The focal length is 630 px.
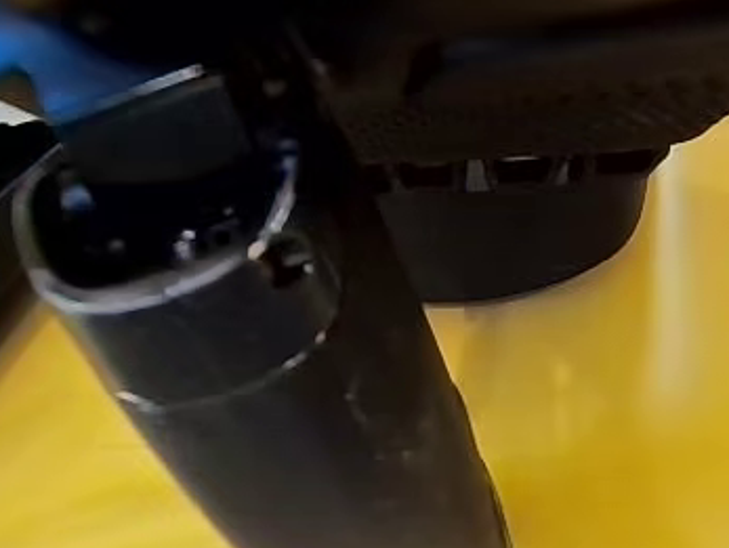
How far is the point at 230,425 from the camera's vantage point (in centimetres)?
5.8

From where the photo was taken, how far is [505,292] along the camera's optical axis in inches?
8.21

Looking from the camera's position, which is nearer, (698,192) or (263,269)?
(263,269)

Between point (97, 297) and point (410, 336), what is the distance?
0.028m

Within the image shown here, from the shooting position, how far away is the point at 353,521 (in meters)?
0.063

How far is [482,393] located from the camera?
7.16 inches

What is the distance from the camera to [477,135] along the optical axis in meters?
0.070

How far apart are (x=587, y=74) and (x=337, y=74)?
0.021m

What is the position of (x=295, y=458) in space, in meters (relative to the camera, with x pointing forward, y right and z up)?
(0.060, -0.007, -0.017)

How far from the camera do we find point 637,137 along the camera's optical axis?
0.070 m

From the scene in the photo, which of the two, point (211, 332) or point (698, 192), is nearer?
point (211, 332)

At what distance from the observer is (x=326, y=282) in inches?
2.21

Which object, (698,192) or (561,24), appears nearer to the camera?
(561,24)

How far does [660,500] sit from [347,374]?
0.113 m

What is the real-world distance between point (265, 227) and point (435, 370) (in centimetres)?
2.5

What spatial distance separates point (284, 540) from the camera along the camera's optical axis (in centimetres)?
6.4

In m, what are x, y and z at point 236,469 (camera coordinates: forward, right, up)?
(0.060, -0.012, -0.018)

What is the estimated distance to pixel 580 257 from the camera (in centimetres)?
21.1

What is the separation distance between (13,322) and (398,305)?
0.301 meters

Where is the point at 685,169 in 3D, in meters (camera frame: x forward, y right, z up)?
(0.249, 0.128, 0.043)
